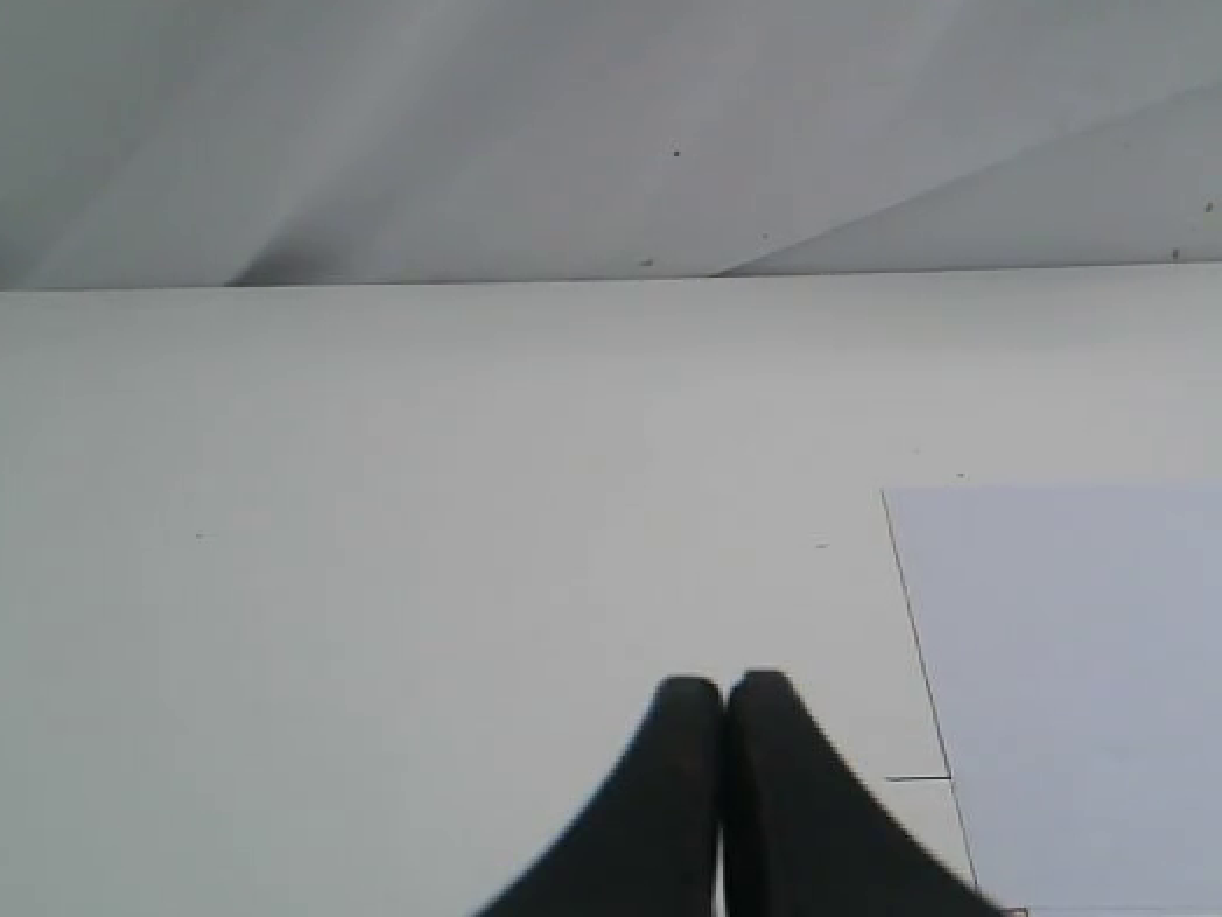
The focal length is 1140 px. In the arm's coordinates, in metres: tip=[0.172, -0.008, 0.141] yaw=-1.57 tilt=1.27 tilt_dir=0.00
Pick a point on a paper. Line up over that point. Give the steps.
Paper: at (1197, 687)
Spot straight below the gripper: below the image
Offset right in the image ≈ 0.163 m
Offset up in the image ≈ 0.194 m
Image right, in the arm's axes = (cos(yaw), sin(yaw)) = (cos(-1.57), sin(-1.57)) = (0.001, -1.000)
Image up, in the arm's axes = (-sin(yaw), cos(yaw)) = (1.000, 0.001)
Move = offset right * image right + offset up * image up = 0.163 * (0.001, -1.000) + 0.194 * (1.000, 0.001) = (0.194, -0.163) m
New position = tip + move = (0.172, -0.008) + (0.194, -0.163) = (0.366, -0.171) m
Distance to move = sqrt(0.194^2 + (-0.163)^2) = 0.253 m
Lined up before moving (within 0.02 m)? 0.253 >= 0.02, so no
